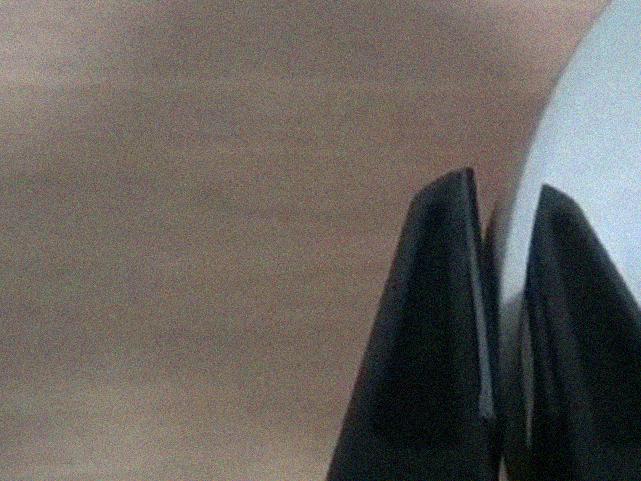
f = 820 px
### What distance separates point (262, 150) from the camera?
204 mm

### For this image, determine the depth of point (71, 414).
174 mm

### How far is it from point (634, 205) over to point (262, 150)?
93 mm

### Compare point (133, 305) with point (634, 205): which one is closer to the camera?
point (634, 205)

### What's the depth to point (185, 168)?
200 mm

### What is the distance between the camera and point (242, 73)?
212 mm

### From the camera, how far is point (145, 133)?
202 mm

